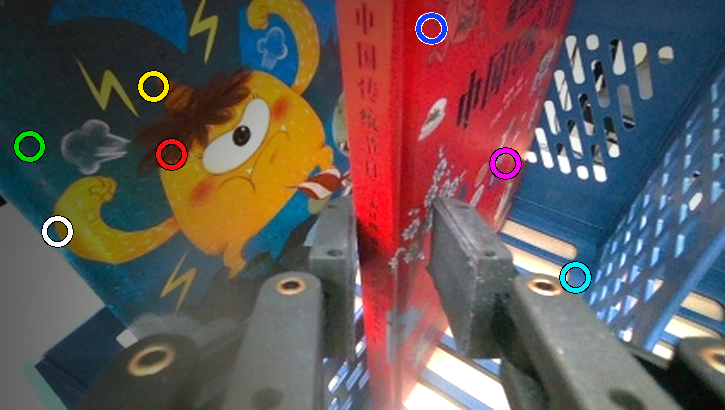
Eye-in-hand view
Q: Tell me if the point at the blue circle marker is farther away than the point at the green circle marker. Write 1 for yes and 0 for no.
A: 0
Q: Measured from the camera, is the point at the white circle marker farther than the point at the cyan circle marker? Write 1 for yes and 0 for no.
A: 0
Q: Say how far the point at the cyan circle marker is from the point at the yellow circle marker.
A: 25.4 cm.
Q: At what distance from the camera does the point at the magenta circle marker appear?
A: 19.2 cm.
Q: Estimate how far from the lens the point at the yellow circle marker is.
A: 11.6 cm.
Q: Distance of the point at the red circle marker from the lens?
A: 13.0 cm.
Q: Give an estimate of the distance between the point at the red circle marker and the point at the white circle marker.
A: 4.1 cm.
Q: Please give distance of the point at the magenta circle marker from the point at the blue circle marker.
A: 14.1 cm.
